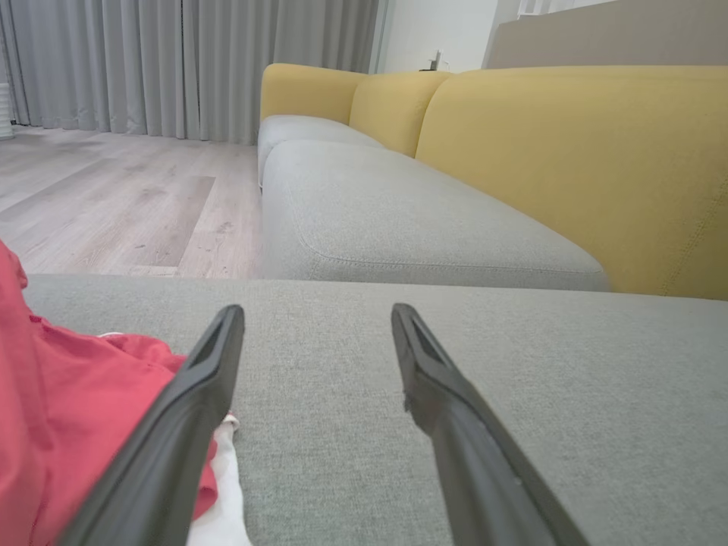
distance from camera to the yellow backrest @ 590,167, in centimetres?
79.0
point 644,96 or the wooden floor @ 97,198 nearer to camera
point 644,96
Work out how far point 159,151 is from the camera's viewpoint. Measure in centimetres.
258.7
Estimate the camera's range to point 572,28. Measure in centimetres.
127.7
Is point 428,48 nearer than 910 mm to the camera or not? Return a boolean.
false
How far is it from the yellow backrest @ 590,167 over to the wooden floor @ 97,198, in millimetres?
1798
